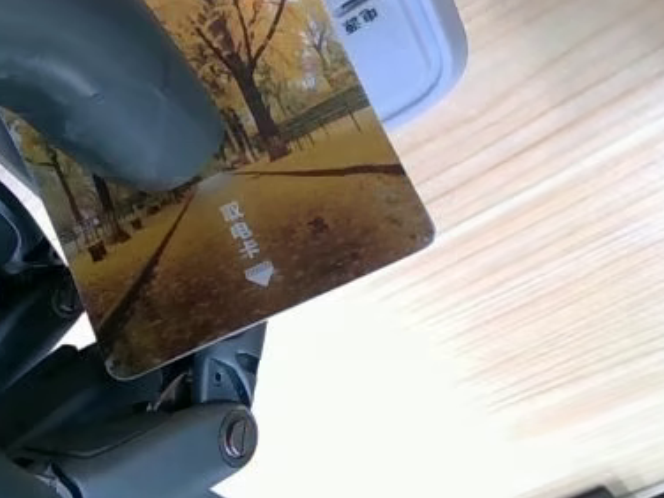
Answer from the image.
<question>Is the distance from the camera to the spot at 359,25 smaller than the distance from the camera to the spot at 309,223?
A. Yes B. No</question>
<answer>B</answer>
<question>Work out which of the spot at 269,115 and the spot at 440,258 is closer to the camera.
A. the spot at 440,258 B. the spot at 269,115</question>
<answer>B</answer>
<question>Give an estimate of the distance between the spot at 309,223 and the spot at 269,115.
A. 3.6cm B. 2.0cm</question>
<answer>B</answer>
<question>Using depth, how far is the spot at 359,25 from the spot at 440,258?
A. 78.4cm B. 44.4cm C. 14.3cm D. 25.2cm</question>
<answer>C</answer>
